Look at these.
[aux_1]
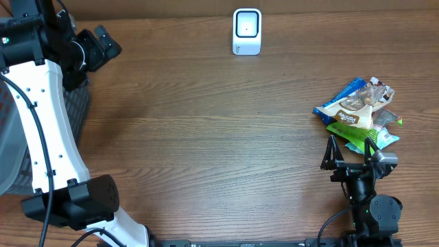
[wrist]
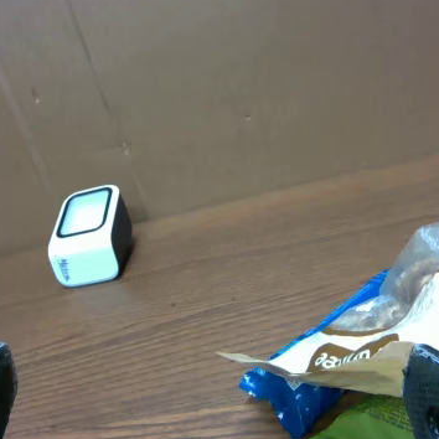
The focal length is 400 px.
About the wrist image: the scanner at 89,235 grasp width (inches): 4.6
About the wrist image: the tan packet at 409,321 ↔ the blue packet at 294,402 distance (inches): 3.6
